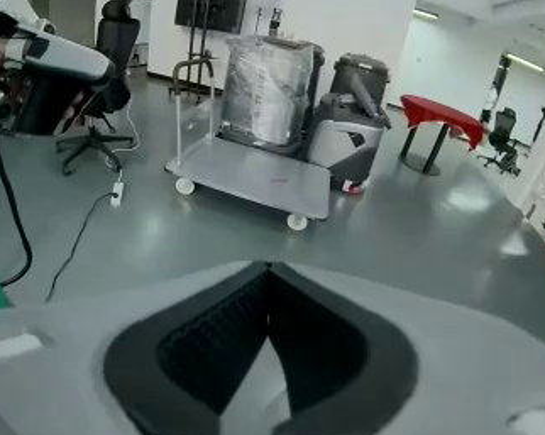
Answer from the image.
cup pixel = Can't see any cup
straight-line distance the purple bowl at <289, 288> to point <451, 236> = Not in frame
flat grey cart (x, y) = <254, 176>
